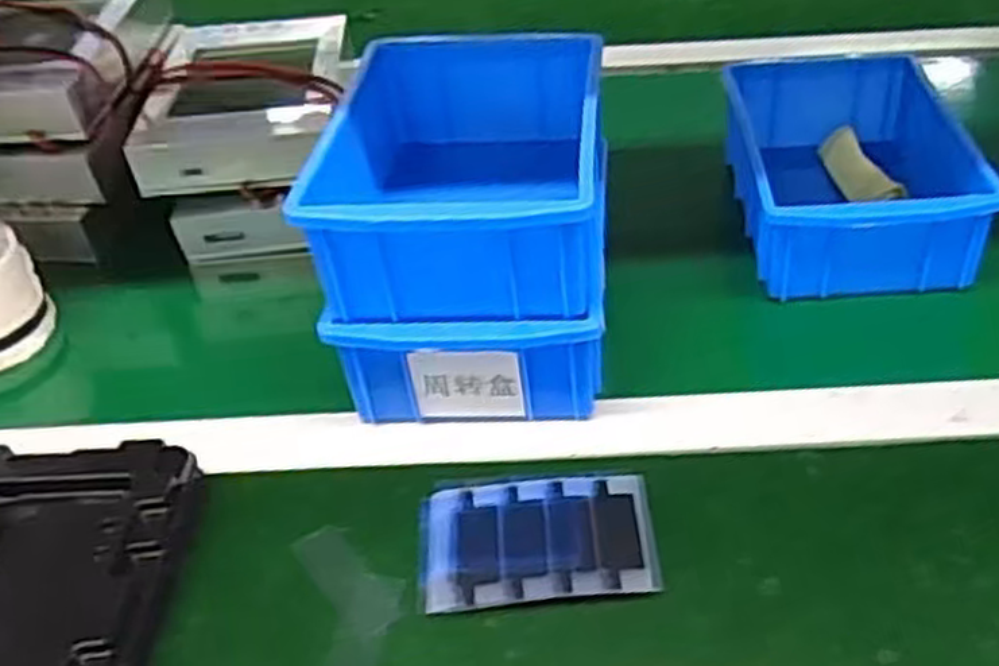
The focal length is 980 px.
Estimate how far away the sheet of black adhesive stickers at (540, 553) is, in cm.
44.0
